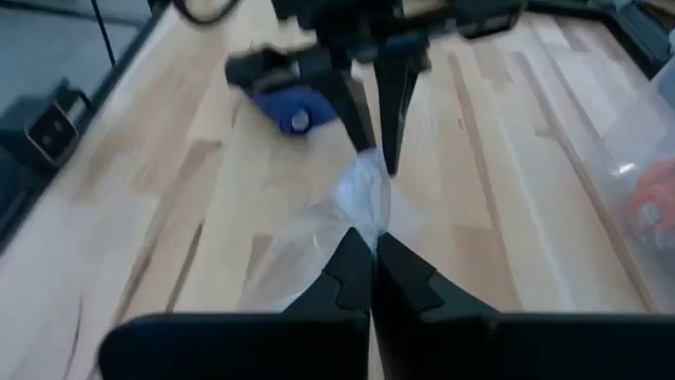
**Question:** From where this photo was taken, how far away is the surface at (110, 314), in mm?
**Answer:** 239

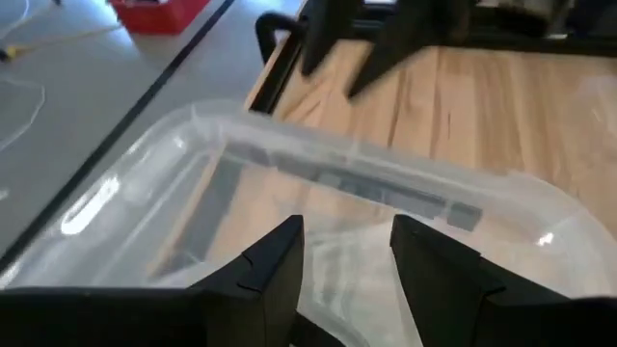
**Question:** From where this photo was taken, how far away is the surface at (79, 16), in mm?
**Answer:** 2466

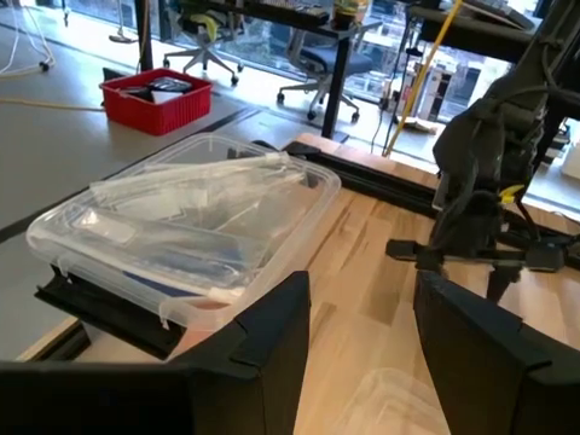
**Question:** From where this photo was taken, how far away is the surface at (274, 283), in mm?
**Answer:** 309

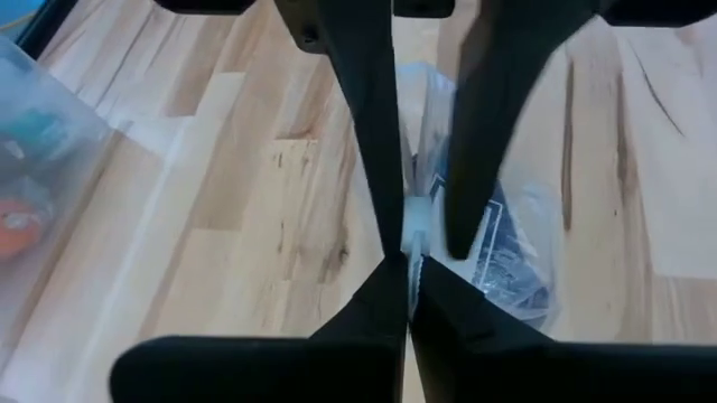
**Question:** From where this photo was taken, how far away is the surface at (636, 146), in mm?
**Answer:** 232

